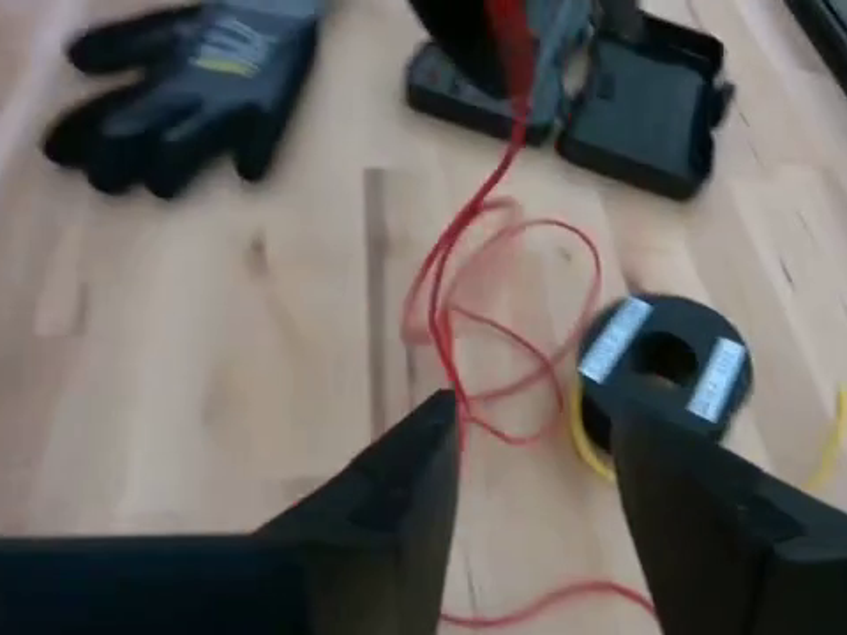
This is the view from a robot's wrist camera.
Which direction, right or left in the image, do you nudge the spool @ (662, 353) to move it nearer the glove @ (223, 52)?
left

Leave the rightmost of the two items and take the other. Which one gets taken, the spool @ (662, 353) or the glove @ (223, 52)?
the glove

